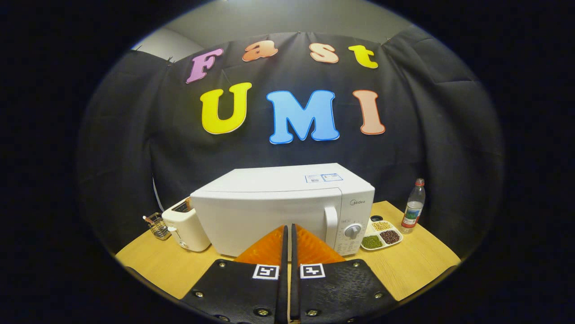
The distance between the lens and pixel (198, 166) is 693 millimeters.
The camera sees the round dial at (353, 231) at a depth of 259 millimeters.
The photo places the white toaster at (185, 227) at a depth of 304 millimeters.
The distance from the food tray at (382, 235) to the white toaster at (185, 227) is 597 millimeters.
